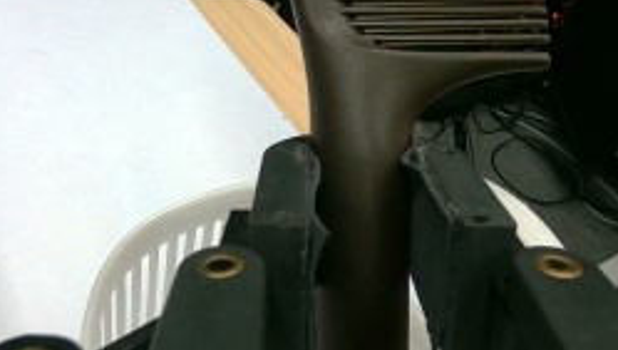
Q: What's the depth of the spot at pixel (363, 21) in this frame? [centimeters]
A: 9.6 centimeters.
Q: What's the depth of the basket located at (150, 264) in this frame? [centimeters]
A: 17.1 centimeters.
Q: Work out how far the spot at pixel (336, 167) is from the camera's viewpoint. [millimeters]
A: 94 millimeters.
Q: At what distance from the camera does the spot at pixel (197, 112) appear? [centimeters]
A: 34.6 centimeters.
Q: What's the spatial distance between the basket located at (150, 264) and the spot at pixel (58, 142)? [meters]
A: 0.159 meters.
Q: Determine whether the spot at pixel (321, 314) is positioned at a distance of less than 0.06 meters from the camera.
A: Nope.
